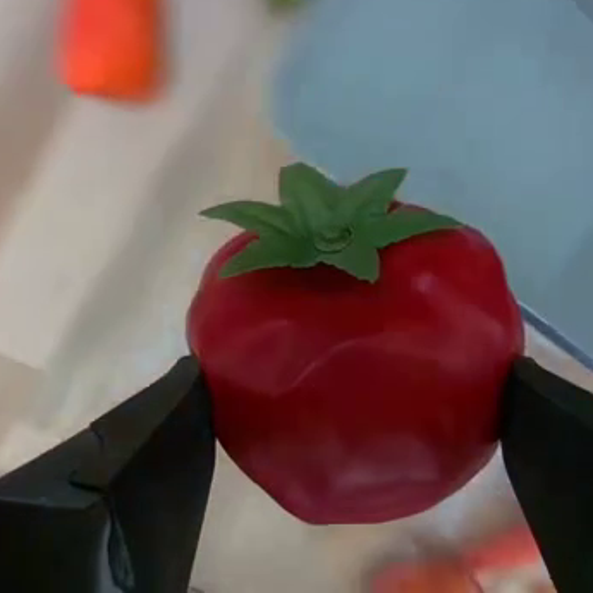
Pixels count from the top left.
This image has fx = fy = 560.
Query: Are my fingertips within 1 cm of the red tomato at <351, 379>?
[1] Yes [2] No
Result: 2
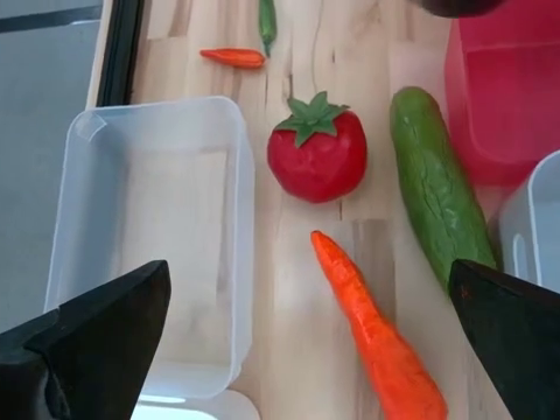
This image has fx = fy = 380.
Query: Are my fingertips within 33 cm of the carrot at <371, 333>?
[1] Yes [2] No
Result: 1
